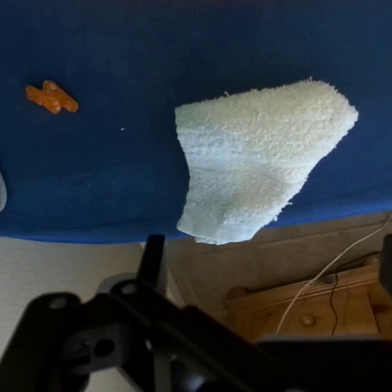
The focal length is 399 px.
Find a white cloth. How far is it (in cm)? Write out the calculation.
Pixel: (247, 158)
Opposite edges: (253, 89), (275, 219)
Apparent size = sqrt((275 - 253)^2 + (219 - 89)^2) = 132 px
True size ≈ 10.0 cm
Distance = focal length * true size / apparent size = 399 * 10.0 / 132 = 30.2 cm
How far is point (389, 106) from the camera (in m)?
0.292
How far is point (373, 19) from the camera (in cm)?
26.6
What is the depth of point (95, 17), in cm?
28.7
